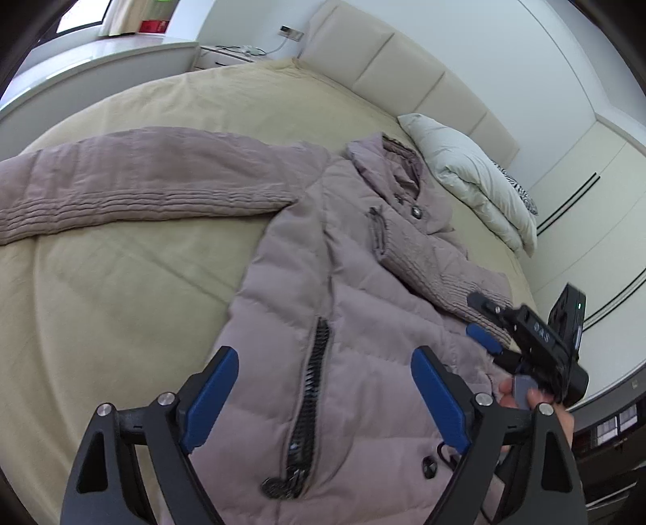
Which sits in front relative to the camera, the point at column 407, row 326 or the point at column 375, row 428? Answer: the point at column 375, row 428
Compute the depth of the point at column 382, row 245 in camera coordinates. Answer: approx. 29.8 cm
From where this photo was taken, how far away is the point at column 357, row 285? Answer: approx. 26.8 cm
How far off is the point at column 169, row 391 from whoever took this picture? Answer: approx. 13.1 cm
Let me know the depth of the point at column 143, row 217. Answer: approx. 17.6 cm
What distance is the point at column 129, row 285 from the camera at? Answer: approx. 14.8 cm
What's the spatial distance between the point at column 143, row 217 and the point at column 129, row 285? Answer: approx. 6.8 cm
